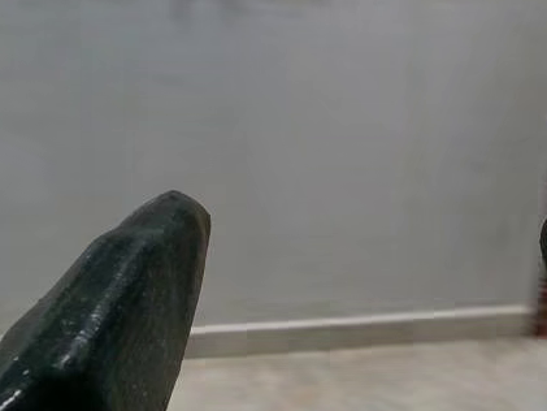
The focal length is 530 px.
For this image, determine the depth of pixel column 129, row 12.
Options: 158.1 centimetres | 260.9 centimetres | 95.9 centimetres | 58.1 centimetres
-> 95.9 centimetres
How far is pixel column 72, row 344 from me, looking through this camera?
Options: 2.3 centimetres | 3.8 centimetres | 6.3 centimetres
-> 6.3 centimetres
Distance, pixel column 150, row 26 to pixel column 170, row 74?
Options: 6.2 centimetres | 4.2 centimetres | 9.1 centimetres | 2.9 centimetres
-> 9.1 centimetres
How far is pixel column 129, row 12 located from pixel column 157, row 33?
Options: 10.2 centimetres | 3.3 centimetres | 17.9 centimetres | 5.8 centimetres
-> 5.8 centimetres
